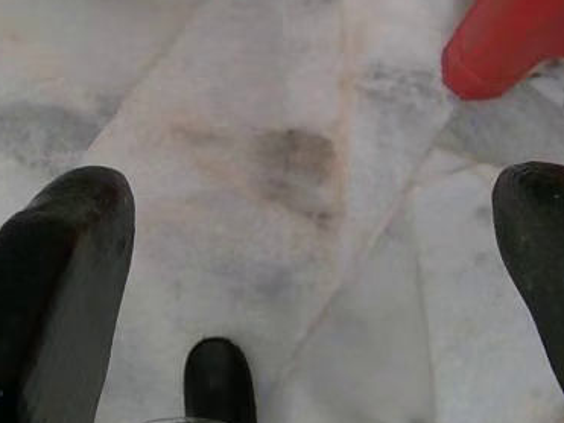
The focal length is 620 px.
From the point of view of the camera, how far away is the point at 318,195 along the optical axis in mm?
692

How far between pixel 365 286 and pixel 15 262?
24.91 inches

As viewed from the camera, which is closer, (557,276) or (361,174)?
(557,276)

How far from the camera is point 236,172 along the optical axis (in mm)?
693

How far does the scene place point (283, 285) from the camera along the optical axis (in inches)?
26.80

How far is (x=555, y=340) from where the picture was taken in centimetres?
9.0

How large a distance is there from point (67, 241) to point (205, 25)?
2.252 ft

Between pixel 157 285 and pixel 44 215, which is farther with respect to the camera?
pixel 157 285

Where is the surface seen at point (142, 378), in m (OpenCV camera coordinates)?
(-0.149, 0.176, 0.666)

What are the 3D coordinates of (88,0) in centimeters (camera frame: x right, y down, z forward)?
(-23.7, -25.9, 72.0)

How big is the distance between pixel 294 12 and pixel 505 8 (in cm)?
25.6

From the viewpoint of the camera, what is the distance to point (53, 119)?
2.295 ft

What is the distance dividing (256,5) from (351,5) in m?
0.114

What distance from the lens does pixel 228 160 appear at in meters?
0.695

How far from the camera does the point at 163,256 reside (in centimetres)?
68.1

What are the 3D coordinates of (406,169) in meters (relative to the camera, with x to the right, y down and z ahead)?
(0.139, -0.048, 0.697)

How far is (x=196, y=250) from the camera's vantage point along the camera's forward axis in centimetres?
68.3

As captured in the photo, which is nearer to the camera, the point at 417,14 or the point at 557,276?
the point at 557,276

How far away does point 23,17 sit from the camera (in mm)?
718

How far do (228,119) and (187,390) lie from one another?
0.967ft

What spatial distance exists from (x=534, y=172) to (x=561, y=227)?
12mm
